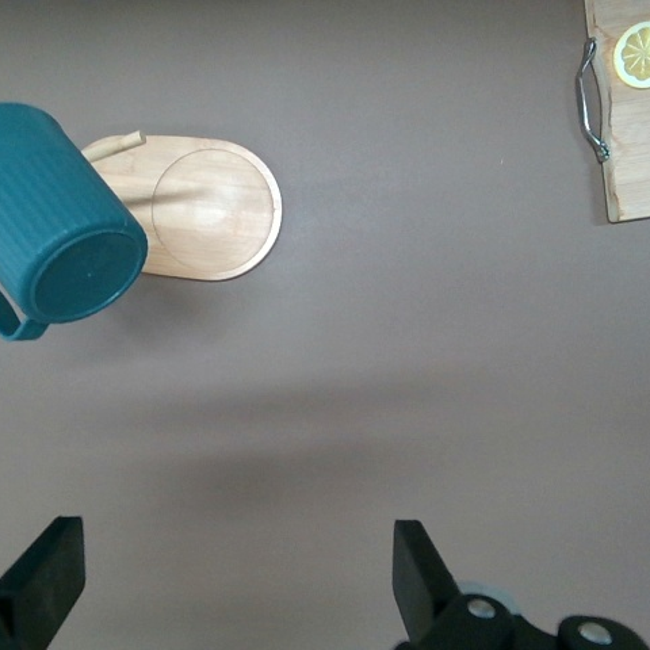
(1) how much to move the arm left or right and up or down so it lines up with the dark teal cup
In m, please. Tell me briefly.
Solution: 0.104m left and 0.111m up, then it's aligned.
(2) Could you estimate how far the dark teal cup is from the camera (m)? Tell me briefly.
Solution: Around 0.251m.
